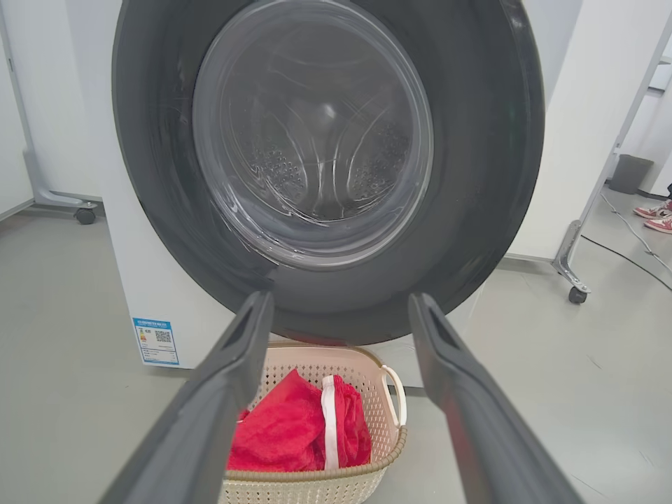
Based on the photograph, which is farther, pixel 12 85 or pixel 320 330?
pixel 12 85

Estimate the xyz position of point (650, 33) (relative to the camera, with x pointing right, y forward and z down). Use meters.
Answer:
(0.726, 0.740, -0.506)

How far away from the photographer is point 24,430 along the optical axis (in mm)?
436

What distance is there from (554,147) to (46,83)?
55.64 inches

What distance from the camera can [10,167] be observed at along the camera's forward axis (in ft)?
3.294

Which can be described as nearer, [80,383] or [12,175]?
[80,383]

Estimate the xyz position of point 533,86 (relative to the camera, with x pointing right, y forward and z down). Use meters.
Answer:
(0.155, 0.262, -0.130)

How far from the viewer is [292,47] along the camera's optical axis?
1.301 ft

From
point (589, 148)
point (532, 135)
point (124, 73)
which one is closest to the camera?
point (532, 135)

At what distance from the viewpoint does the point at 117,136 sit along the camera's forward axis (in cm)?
41.1

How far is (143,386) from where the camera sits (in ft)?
1.777

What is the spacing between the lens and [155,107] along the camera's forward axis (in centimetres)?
40.4

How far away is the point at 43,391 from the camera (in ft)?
1.609

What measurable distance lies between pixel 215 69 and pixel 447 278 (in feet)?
1.165

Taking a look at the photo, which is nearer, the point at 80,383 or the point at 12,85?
the point at 80,383

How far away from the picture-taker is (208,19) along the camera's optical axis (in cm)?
37.0

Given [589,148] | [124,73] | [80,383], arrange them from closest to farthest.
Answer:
[124,73] < [80,383] < [589,148]

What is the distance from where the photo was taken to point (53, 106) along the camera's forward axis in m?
0.994

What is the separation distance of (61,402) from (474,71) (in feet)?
2.174

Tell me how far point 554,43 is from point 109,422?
2.473 feet

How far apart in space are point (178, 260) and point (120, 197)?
0.376 feet

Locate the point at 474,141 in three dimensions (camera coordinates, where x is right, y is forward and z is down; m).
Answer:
(0.122, 0.300, -0.097)

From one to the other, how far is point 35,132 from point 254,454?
3.888 ft
